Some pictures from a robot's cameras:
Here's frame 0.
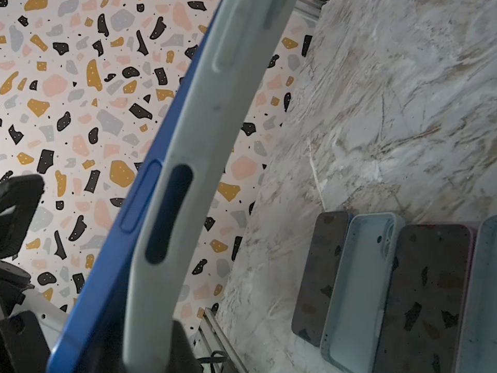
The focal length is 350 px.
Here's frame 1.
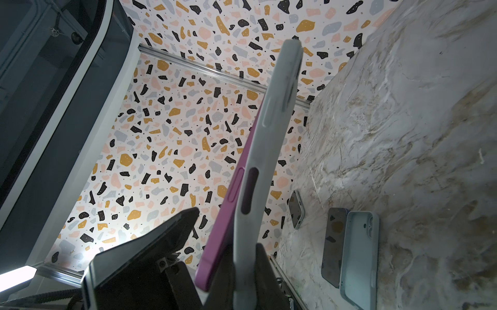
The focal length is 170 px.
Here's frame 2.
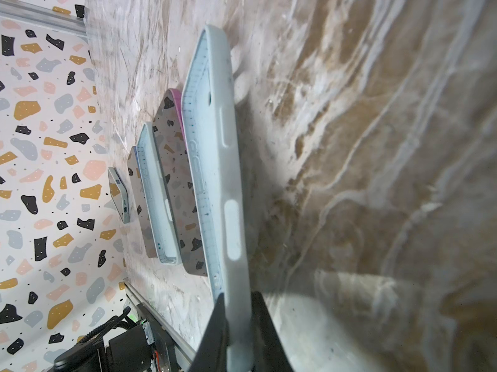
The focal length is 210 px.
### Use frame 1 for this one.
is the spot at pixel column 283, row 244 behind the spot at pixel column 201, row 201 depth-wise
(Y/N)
N.

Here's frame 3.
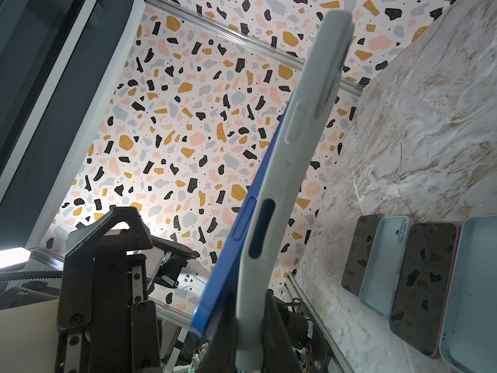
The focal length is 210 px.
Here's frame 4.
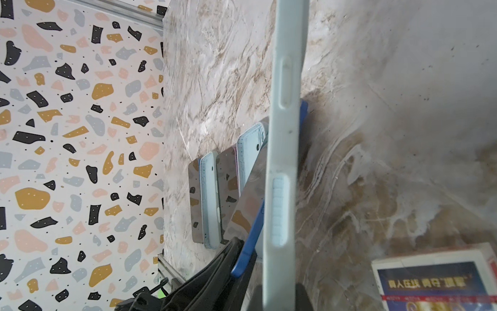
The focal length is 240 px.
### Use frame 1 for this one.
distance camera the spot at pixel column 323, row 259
I'd say 0.403 m.

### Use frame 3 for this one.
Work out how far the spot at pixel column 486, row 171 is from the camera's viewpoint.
It's roughly 0.252 m from the lens.

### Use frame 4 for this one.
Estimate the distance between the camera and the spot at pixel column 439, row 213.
About 0.125 m from the camera.

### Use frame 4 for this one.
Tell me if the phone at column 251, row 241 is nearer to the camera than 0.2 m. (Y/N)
Y.

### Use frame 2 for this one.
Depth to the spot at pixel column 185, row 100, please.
About 0.154 m.

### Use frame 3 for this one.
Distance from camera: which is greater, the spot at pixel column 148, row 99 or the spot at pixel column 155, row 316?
I'd go with the spot at pixel column 148, row 99.

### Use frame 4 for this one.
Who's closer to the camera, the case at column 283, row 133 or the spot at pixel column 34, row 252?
The case at column 283, row 133 is closer to the camera.

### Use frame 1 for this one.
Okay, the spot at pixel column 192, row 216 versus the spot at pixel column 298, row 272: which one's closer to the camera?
The spot at pixel column 192, row 216 is closer to the camera.

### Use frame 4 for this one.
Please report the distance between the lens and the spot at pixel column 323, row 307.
It's roughly 0.200 m from the lens.

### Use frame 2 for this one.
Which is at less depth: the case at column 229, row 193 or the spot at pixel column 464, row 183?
The spot at pixel column 464, row 183, it seems.

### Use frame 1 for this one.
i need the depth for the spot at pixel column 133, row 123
It's about 0.901 m away.

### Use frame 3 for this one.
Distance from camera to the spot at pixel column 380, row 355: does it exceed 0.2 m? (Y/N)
Y.

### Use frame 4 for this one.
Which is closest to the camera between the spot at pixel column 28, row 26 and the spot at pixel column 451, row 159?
That's the spot at pixel column 451, row 159.

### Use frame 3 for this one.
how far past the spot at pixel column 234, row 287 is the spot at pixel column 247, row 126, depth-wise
Something like 0.769 m.

